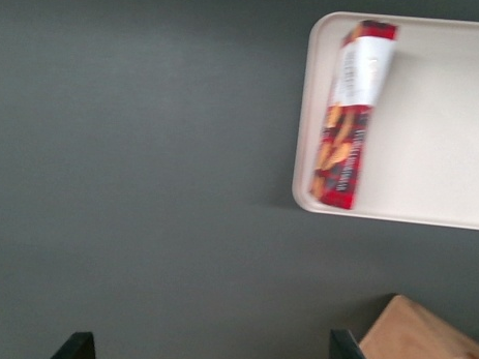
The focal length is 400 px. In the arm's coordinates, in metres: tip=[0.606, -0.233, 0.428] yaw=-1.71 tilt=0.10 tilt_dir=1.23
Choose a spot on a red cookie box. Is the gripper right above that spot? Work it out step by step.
Red cookie box: pixel (348, 116)
Where the gripper would land: (256, 199)
Gap right in the image ≈ 0.110 m
Gap up in the image ≈ 0.109 m
Image right, in the arm's axes = (cos(yaw), sin(yaw)) = (cos(-1.71), sin(-1.71)) = (-0.139, -0.990)
Image up, in the arm's axes = (-sin(yaw), cos(yaw)) = (0.990, -0.139)
Move = gap right × image right + gap up × image up = 0.110 × (-0.139, -0.990) + 0.109 × (0.990, -0.139) = (0.093, -0.124) m
New position = tip + move = (0.606, -0.233) + (0.093, -0.124) = (0.699, -0.357) m
Distance to move = √(0.093² + (-0.124)²) = 0.155 m
Lined up (within 0.02 m)? 0.155 ≥ 0.02, so no
